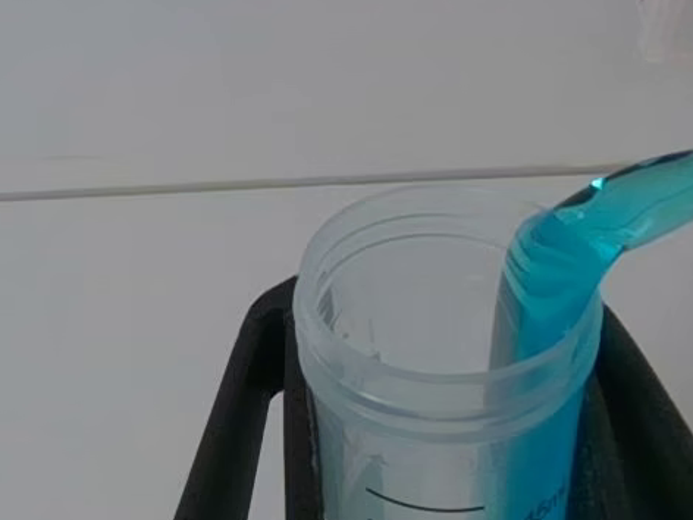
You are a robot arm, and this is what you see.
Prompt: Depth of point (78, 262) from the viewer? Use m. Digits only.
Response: 0.41

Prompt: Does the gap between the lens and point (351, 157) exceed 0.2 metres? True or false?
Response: true

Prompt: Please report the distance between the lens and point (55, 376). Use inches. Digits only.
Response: 15

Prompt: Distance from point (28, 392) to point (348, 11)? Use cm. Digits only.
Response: 24

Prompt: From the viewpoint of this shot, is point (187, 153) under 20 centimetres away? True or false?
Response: false

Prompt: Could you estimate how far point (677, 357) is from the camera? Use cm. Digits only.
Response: 38

